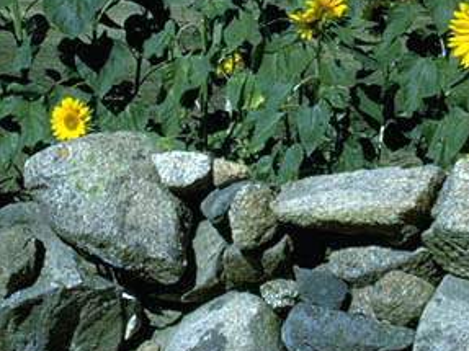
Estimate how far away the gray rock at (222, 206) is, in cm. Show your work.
Edges: (248, 180), (222, 231)
Actual size: about 11.6 cm
Size in pixels = sqrt((248 - 222)^2 + (231 - 180)^2) = 57 px
Focal length: about 860 px
Depth = focal length * actual size / size in pixels = 860 * 11.6 / 57 = 175.0 cm
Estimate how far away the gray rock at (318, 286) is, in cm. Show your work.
Edges: (295, 282), (349, 293)
Actual size: about 11.1 cm
Size in pixels = sqrt((349 - 295)^2 + (293 - 282)^2) = 55 px
Depth = focal length * actual size / size in pixels = 860 * 11.1 / 55 = 173.6 cm
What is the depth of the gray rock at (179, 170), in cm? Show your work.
Edges: (152, 161), (213, 161)
Actual size: about 12.1 cm
Size in pixels = 213 - 152 = 61 px
Depth = focal length * actual size / size in pixels = 860 * 12.1 / 61 = 170.6 cm
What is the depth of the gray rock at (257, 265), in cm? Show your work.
Edges: (221, 270), (292, 257)
Actual size: about 14.9 cm
Size in pixels = sqrt((292 - 221)^2 + (270 - 257)^2) = 72 px
Depth = focal length * actual size / size in pixels = 860 * 14.9 / 72 = 178.0 cm
